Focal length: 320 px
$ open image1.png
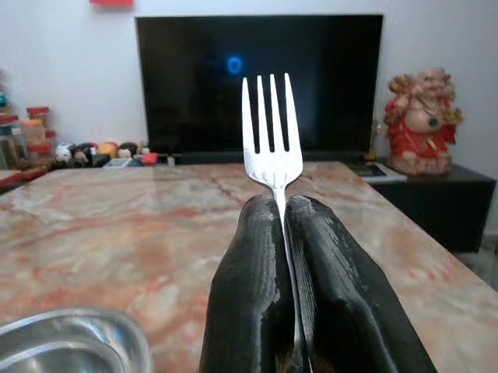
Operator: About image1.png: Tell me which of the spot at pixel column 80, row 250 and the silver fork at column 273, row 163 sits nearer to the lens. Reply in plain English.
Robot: I'd say the silver fork at column 273, row 163.
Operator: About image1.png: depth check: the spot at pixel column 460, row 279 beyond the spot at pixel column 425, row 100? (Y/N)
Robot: N
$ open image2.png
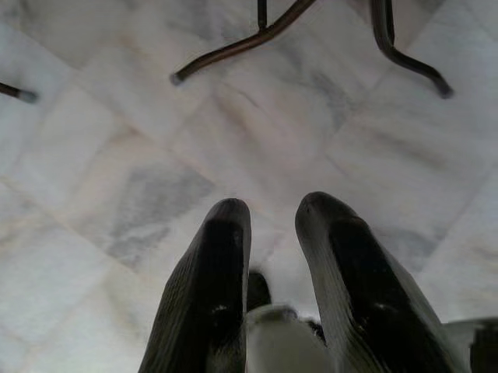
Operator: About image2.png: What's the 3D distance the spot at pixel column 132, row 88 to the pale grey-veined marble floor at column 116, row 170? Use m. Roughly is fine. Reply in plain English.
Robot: About 0.21 metres apart.
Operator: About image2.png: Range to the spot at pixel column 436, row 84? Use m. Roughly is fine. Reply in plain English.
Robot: Somewhere near 0.76 metres.
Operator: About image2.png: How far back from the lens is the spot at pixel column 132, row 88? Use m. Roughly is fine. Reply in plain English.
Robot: That's 0.76 metres.
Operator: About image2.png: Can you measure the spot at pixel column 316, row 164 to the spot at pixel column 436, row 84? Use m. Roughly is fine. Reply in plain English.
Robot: approx 0.37 metres
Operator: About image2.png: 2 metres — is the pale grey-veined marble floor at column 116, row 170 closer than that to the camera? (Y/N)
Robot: Y
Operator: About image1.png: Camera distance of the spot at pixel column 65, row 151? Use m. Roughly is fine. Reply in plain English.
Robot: About 1.55 metres.
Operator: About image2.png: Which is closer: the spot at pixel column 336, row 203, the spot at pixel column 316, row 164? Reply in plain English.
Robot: The spot at pixel column 336, row 203.
